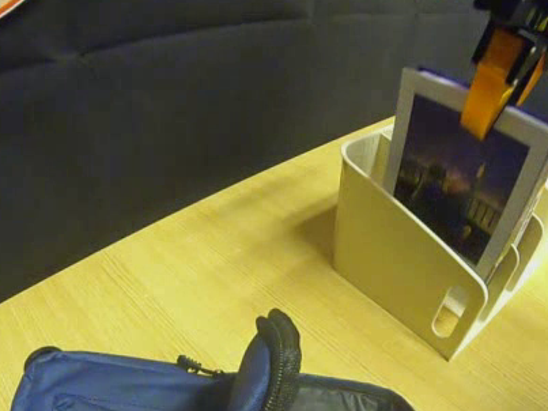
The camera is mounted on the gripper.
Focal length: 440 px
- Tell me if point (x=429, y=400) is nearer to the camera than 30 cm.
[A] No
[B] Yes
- [A] No
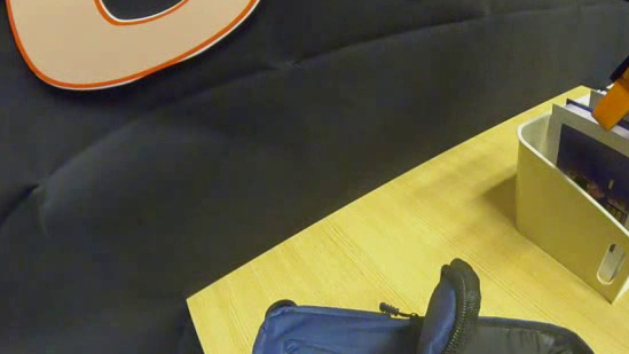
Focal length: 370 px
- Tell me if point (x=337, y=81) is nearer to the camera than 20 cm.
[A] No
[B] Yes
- [A] No
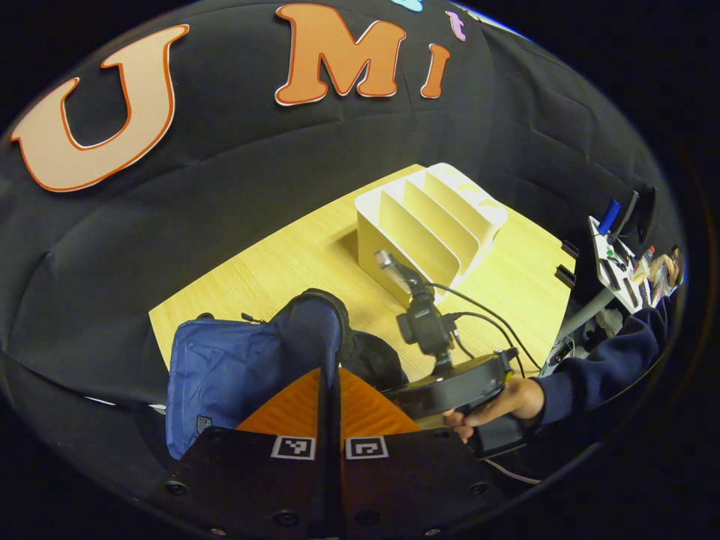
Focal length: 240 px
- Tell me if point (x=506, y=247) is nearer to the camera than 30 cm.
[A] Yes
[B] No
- [B] No
